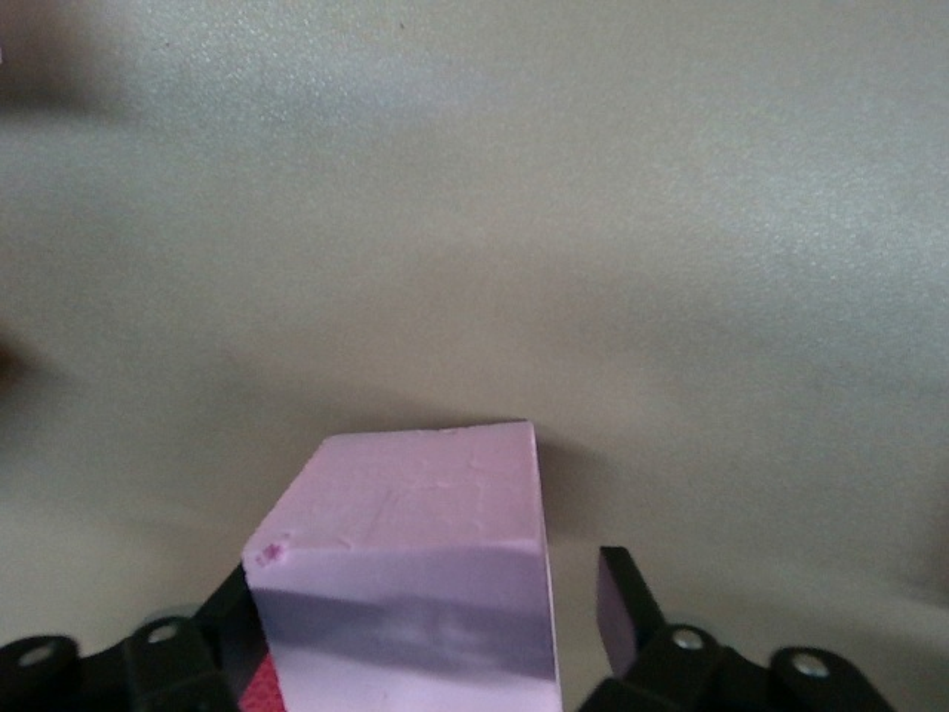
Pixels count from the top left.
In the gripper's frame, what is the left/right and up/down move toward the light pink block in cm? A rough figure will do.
1 centimetre to the left; 2 centimetres up.
